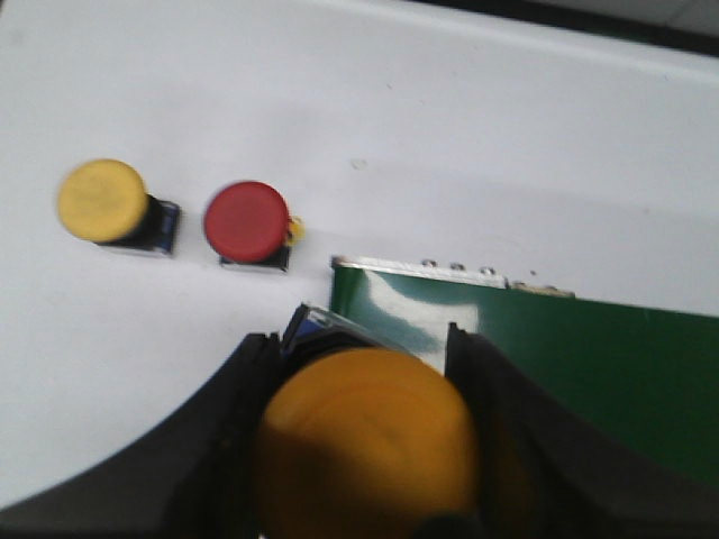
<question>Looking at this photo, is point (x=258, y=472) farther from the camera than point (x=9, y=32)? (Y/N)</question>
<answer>N</answer>
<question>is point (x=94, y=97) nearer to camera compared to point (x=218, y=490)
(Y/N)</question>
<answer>N</answer>
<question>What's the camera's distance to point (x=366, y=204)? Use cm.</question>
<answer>Close to 32.7 cm.</answer>
